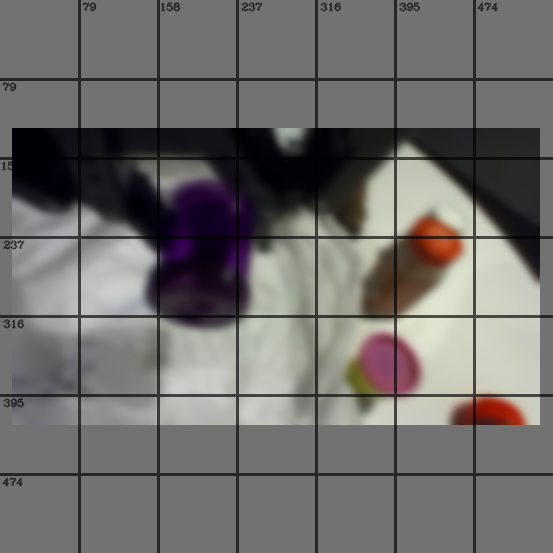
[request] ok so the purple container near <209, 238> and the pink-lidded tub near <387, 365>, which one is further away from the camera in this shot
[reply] The pink-lidded tub
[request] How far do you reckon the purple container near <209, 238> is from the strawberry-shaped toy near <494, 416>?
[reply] 28.3 cm
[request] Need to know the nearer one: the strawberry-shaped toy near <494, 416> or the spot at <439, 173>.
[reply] The strawberry-shaped toy near <494, 416>
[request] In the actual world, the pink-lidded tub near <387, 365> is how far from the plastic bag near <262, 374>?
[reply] 9.9 cm
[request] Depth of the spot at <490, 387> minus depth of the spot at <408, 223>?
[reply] -12.8 cm
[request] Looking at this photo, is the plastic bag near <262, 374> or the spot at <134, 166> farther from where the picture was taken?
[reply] The plastic bag near <262, 374>
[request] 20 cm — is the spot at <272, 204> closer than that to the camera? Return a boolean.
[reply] True
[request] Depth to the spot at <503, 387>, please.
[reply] 34.3 cm
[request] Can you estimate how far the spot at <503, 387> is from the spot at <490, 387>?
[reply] 1.8 cm
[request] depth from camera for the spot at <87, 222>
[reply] 27.3 cm
